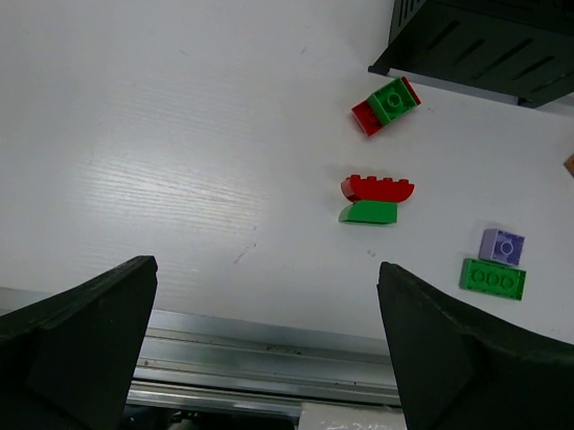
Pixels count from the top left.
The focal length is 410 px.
Relative to the red lego at [357, 187], is the green brick at [482, 276] on the left or the right in the image?
(1) right
(2) left
(1)
Is the gripper horizontally offset to the right of the purple brick at [501, 245]?
(1) No
(2) Yes
(1)
left or right: which way does the purple brick at [501, 245] go to reach the green lego at [366, 212]?
(1) left
(2) right
(1)
In the image, should the green brick at [482, 276] move up or down to reach the red lego at [357, 187]?
(1) down
(2) up
(2)
Does a forward translation of 9 inches leave the gripper's fingertips short of the point level with the red lego at [357, 187]?
(1) Yes
(2) No
(2)
